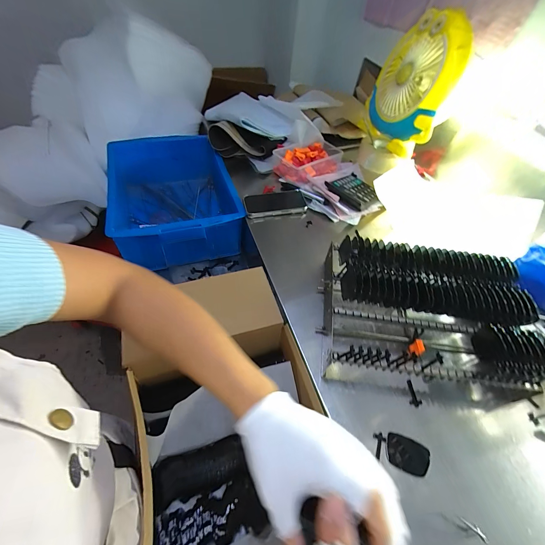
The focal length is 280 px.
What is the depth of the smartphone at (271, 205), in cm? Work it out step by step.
Edges: (244, 207), (306, 201)
Actual size parallel to the image plane ≈ 15.1 cm
Apparent size = √((306 - 244)² + (207 - 201)²) = 62 px
Distance from the camera = focal length · actual size / apparent size = 280 · 15.1 / 62 = 68.2 cm
